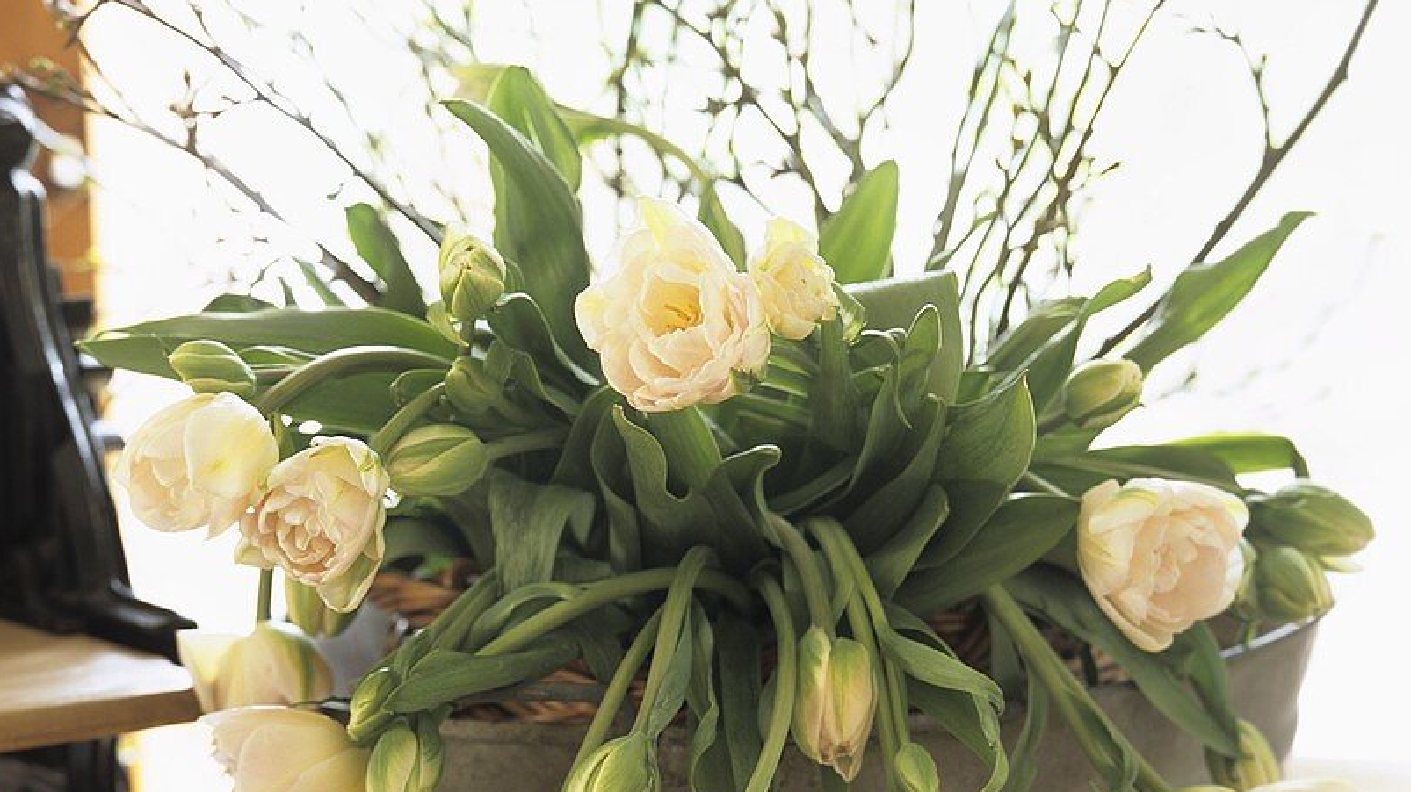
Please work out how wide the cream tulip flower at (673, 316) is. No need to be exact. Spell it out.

three inches

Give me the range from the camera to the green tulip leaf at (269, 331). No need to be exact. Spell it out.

forty-four inches

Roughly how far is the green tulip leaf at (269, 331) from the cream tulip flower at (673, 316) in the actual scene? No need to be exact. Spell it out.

seven inches

